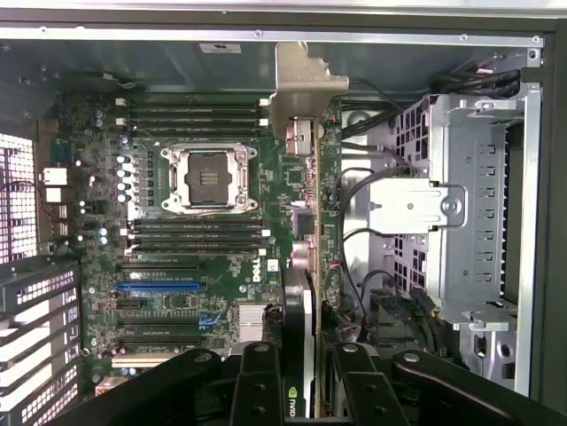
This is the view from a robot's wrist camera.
From the viewpoint of this photo, the metal drive cage at <470, 205> is 12.1 inches away.
The distance between the camera and the surface at <470, 169> comes out to 12.0 inches.
The distance between the lens and the surface at <293, 391> is 5.1 inches.
The z-distance from the camera to the surface at <260, 14> is 8.8 inches.
The distance from the camera to the surface at <511, 406> is 3.0 inches.
Seen from the camera, the surface at <157, 155> lies at a depth of 14.7 inches.
The distance from the metal drive cage at <470, 205> to the surface at <340, 308> is 6.9 inches.
